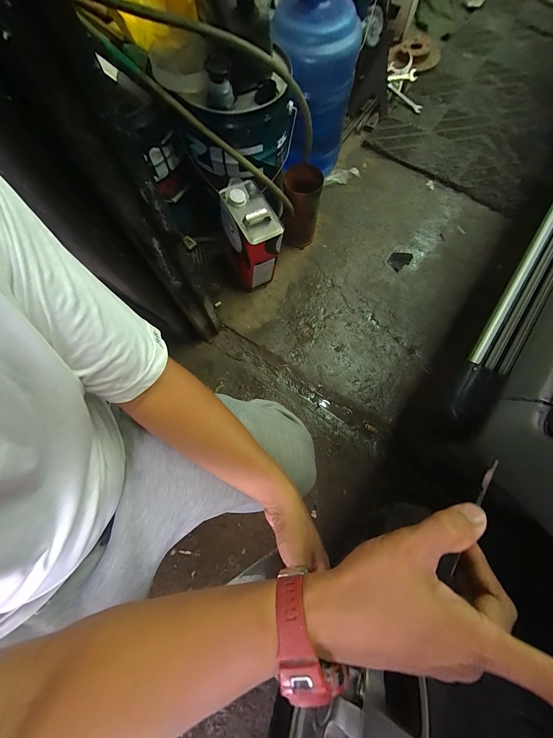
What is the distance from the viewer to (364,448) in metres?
0.763

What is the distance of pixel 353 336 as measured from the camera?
2.814 ft

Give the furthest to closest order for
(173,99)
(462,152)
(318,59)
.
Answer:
(462,152) → (318,59) → (173,99)

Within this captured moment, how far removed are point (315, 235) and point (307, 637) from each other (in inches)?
40.04

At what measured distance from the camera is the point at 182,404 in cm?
32.5

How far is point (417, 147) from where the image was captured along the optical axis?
103.2 cm

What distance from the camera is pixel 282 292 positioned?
0.899 metres

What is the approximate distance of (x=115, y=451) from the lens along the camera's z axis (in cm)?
38.7

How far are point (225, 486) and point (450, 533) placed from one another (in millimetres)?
297

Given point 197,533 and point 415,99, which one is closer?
point 197,533

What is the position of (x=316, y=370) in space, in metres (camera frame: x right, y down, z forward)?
(0.125, 0.004, 0.825)

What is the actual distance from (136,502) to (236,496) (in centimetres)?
15.5

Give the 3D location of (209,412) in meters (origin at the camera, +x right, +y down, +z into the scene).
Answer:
(-0.087, 0.056, 0.337)

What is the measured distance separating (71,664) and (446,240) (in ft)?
4.124

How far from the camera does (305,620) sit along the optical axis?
189mm

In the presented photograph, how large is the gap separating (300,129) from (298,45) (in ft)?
0.513

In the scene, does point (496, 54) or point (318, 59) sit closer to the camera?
point (318, 59)

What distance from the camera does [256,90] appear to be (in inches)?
23.44

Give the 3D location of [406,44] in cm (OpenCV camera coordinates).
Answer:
(56.6, -140.4, 113.6)

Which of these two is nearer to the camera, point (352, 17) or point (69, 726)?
point (69, 726)

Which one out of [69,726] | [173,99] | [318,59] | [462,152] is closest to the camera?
[69,726]

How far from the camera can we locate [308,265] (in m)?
0.937

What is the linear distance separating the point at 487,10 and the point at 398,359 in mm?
2049
